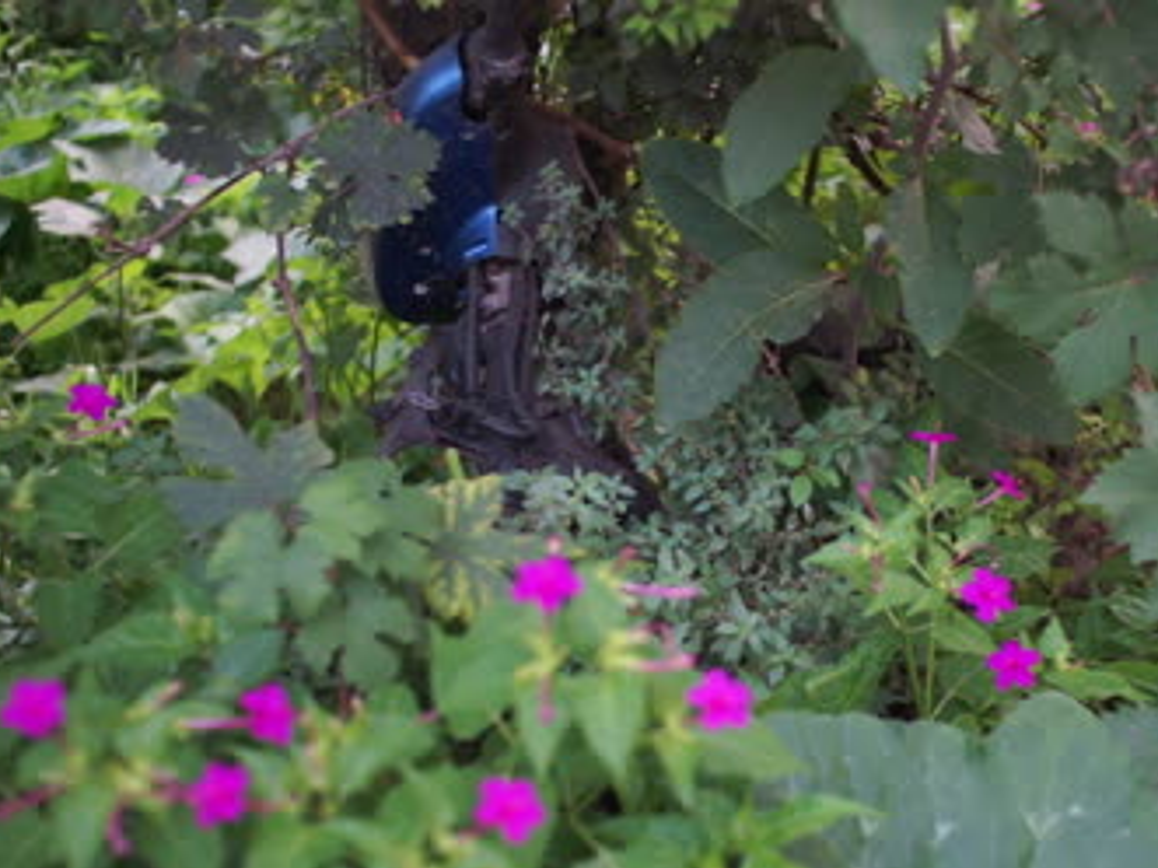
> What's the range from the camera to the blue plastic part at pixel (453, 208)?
1.520 meters
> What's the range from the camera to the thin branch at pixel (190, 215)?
1.479 meters
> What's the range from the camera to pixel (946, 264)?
1.380 meters
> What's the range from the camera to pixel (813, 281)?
1.443 meters
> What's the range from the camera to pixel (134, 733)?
1.049 meters
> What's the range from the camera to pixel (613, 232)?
1.568 meters
